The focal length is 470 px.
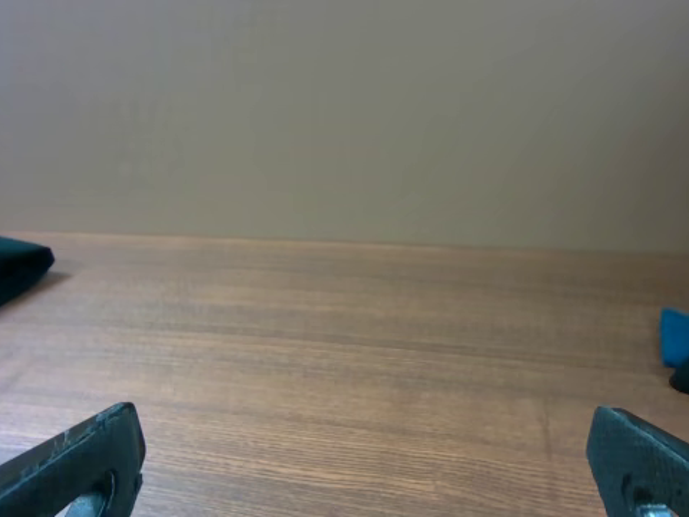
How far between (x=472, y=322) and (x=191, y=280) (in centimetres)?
33.0

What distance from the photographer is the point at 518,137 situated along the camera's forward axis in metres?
0.535

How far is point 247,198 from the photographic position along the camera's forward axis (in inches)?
25.49

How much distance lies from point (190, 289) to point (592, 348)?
1.401 feet

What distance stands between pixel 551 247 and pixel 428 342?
26.6 centimetres

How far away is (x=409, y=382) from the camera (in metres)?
0.381

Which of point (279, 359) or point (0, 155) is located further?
point (0, 155)

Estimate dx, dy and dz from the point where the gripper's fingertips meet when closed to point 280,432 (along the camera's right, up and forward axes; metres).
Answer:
(-0.052, -0.093, 0.248)

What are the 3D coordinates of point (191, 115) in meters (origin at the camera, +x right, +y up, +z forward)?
(-0.195, 0.183, 0.609)

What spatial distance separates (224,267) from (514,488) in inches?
16.60

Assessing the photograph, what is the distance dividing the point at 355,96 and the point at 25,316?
1.429ft

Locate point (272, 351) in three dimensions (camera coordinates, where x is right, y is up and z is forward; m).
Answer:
(-0.065, -0.085, 0.432)

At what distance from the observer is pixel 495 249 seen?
23.49 inches

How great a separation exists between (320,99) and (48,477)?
54.3 centimetres

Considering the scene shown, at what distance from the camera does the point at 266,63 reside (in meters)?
0.560

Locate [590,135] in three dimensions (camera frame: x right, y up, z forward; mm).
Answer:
(285, 142, 518)

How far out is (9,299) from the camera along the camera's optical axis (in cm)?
54.7

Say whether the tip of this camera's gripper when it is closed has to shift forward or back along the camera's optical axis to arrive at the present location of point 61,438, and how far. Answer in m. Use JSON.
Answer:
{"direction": "back", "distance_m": 0.018}

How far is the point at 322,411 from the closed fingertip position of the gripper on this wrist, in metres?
0.278

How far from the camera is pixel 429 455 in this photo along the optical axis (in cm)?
31.4

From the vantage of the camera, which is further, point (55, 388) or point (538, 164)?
point (538, 164)

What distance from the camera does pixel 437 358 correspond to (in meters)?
0.408

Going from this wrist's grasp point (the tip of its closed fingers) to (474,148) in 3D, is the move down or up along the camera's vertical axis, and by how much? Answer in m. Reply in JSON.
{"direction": "up", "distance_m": 0.167}

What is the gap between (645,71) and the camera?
0.478 metres

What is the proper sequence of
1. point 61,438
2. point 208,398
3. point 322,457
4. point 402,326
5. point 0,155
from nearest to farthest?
1. point 61,438
2. point 322,457
3. point 208,398
4. point 402,326
5. point 0,155

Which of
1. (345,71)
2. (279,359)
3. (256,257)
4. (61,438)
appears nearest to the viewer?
(61,438)
